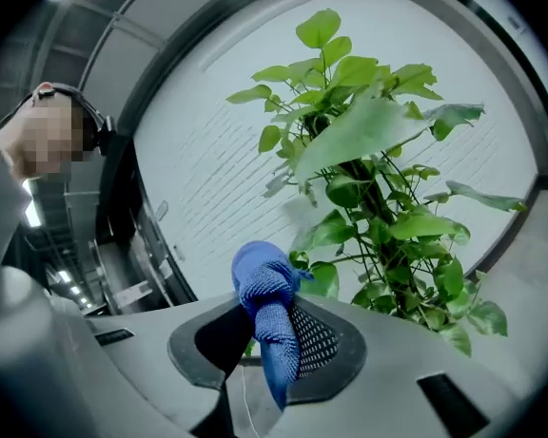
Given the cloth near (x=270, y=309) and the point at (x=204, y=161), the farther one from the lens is the point at (x=204, y=161).
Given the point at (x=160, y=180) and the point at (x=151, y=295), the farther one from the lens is the point at (x=151, y=295).
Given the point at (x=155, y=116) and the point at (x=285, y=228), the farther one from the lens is the point at (x=155, y=116).
